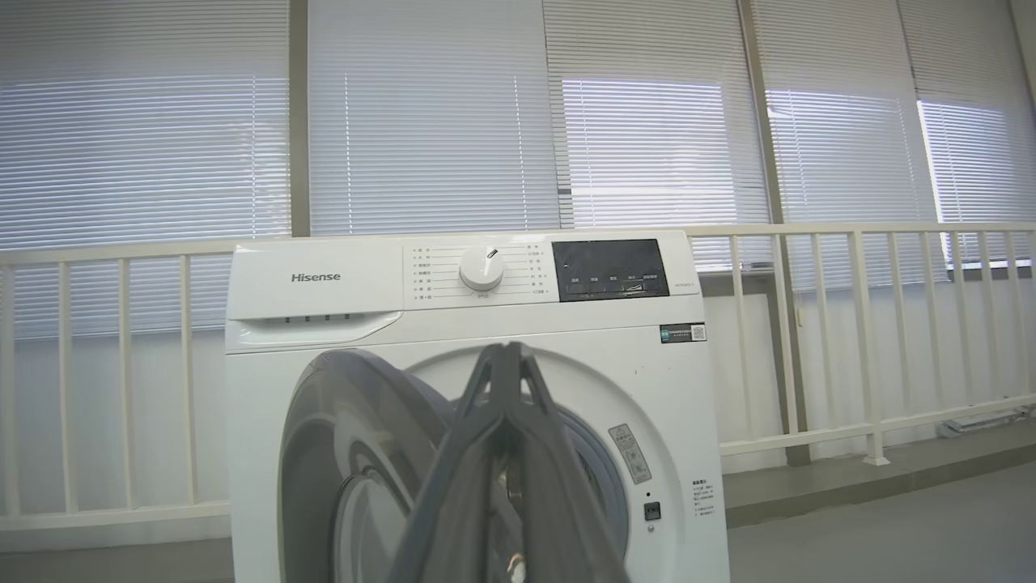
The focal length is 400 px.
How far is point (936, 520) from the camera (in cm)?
105.8
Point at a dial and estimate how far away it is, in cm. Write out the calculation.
Position in the image: (482, 269)
Opposite edges: (481, 246), (481, 291)
Size in the image = 291 - 246 = 45 px
Actual size ≈ 5.5 cm
Distance from the camera = focal length * actual size / size in the image = 400 * 5.5 / 45 = 48.9 cm
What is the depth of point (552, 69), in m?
1.493
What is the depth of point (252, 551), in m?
0.403
